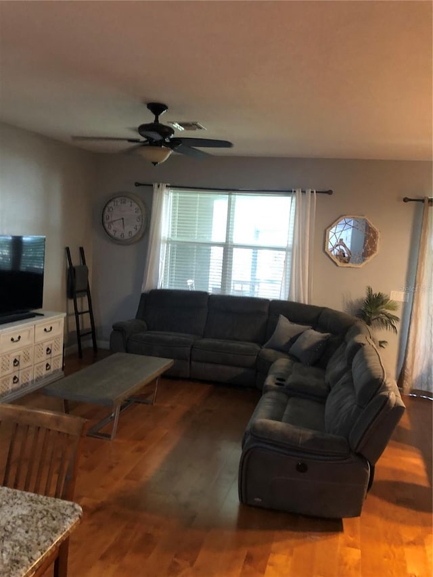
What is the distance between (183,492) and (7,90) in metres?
3.10

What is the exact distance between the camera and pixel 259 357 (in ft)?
15.4

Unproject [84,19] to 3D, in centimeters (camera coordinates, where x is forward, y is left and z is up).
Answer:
(211, 63, 127)

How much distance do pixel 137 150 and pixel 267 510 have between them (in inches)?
104

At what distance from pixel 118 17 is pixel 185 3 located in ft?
1.19

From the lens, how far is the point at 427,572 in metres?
2.26

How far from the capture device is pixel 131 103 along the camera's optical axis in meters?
3.45

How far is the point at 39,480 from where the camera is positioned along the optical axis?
163 cm

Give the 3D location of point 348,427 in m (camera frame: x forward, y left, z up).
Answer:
(2.60, -0.77, -0.81)

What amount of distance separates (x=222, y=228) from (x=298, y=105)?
2.52m

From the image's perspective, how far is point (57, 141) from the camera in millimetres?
5145

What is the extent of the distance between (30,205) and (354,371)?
12.3 ft

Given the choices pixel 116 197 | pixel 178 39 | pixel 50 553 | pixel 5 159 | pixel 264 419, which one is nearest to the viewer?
pixel 50 553

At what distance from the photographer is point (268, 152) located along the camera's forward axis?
512 cm

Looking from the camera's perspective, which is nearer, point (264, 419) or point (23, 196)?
point (264, 419)

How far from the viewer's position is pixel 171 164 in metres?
5.73

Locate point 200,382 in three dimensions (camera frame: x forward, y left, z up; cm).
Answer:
(500, 18, -106)

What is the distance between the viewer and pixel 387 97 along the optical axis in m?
2.92

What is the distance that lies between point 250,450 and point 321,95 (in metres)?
2.33

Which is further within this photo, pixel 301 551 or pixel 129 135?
pixel 129 135

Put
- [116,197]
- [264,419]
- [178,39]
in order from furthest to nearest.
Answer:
[116,197] → [264,419] → [178,39]

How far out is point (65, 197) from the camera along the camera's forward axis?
213 inches

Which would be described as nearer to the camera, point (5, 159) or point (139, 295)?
point (5, 159)
